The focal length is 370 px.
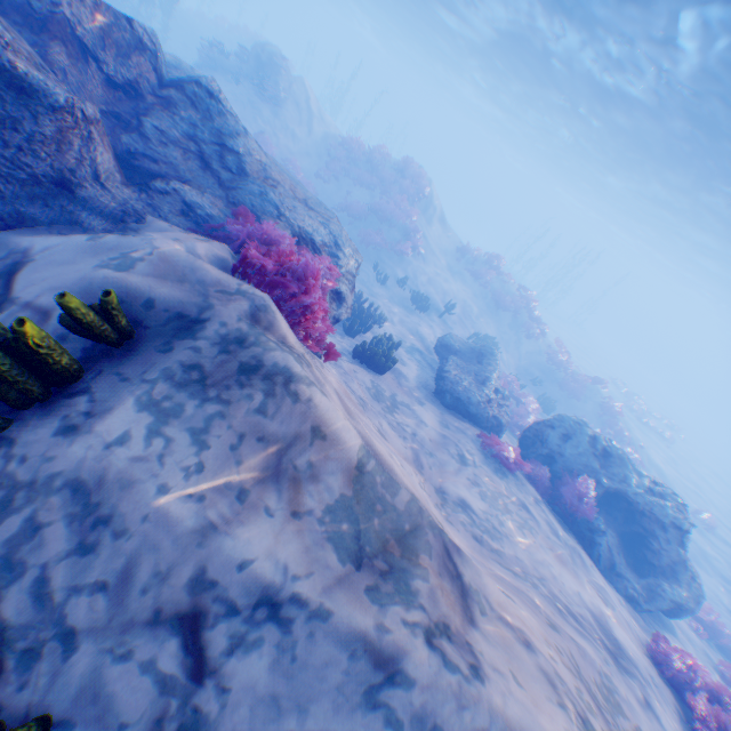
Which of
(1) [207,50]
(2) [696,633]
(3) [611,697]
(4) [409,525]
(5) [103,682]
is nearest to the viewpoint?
(5) [103,682]

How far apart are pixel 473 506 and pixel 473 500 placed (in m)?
0.16

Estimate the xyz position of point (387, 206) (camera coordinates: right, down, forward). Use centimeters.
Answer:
(129, -926, 2123)

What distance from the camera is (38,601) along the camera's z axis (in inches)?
95.9

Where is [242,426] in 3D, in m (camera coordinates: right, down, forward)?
(-1.02, 0.51, 3.03)

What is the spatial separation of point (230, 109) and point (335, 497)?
8.11 m

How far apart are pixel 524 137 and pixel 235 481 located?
2034 inches

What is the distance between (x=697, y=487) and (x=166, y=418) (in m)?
32.2

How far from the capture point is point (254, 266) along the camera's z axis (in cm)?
441

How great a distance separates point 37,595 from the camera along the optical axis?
2441 millimetres

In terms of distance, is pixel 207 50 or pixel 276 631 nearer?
pixel 276 631

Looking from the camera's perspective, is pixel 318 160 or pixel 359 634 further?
pixel 318 160

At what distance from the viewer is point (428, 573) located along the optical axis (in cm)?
310

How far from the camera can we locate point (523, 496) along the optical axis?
8.29 m

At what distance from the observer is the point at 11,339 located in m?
2.64

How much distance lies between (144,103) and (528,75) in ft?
91.8

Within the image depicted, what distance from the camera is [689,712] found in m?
6.06

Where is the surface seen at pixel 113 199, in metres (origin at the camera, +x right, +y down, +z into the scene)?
(-3.66, -2.41, 5.31)

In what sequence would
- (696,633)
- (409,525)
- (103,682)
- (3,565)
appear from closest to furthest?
(103,682), (3,565), (409,525), (696,633)

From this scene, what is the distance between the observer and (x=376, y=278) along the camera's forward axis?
18328 mm

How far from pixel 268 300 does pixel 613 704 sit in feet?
19.8

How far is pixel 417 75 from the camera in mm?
56406

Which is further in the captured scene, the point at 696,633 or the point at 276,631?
the point at 696,633
